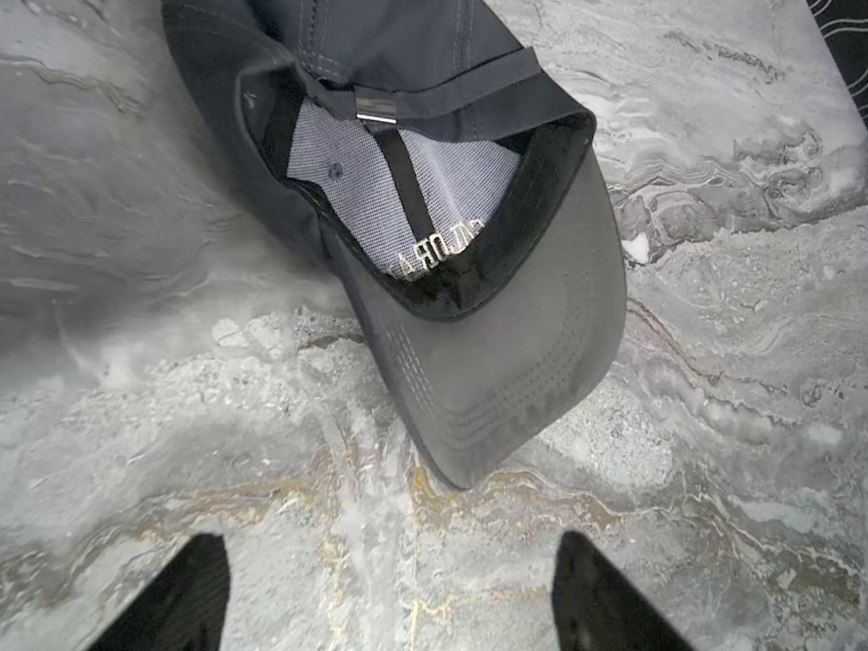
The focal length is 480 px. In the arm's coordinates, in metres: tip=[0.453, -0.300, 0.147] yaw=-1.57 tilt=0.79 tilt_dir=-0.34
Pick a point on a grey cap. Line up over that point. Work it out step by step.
Grey cap: pixel (503, 342)
Going straight down, the gripper lands at: (298, 486)
Error right in the image ≈ 0.093 m
Error up in the image ≈ 0.061 m
Image right, in the arm's axes = (cos(yaw), sin(yaw)) = (cos(-1.57), sin(-1.57)) = (0.001, -1.000)
Image up, in the arm's axes = (-sin(yaw), cos(yaw)) = (1.000, 0.001)
Move = error right · image right + error up · image up = 0.093 · (0.001, -1.000) + 0.061 · (1.000, 0.001) = (0.061, -0.093) m
Target = tip + move = (0.453, -0.300) + (0.061, -0.093) = (0.514, -0.393) m
Distance to move = √(0.061² + (-0.093)²) = 0.111 m
Already lined up (within 0.02 m)? 0.111 ≥ 0.02, so no
